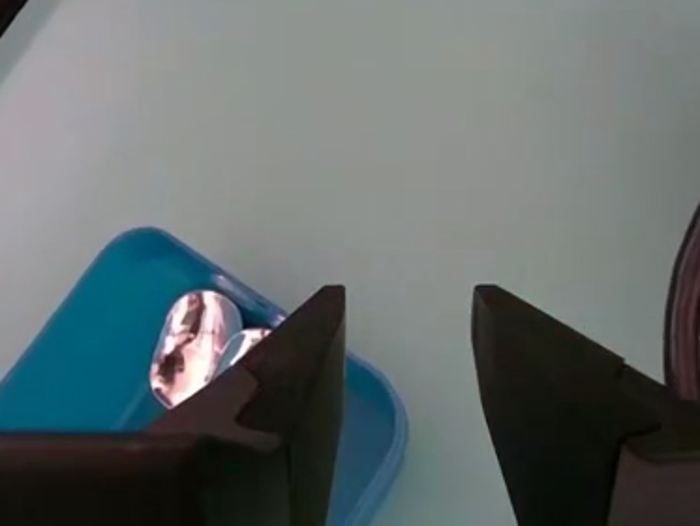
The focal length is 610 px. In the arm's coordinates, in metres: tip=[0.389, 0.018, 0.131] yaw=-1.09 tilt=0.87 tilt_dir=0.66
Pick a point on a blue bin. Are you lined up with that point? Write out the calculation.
Blue bin: at (121, 337)
Spot straight below the gripper: (457, 430)
Offset right in the image ≈ -0.132 m
Offset up in the image ≈ 0.036 m
Image right, in the arm's axes = (cos(yaw), sin(yaw)) = (cos(-1.09), sin(-1.09)) = (0.462, -0.887)
Image up, in the arm's axes = (-sin(yaw), cos(yaw)) = (0.887, 0.462)
Move = offset right × image right + offset up × image up = -0.132 × (0.462, -0.887) + 0.036 × (0.887, 0.462) = (-0.029, 0.134) m
Goal = tip + move = (0.389, 0.018) + (-0.029, 0.134) = (0.360, 0.152) m
Distance to move = √((-0.029)² + 0.134²) = 0.137 m
Lined up (within 0.02 m)? 0.137 ≥ 0.02, so no
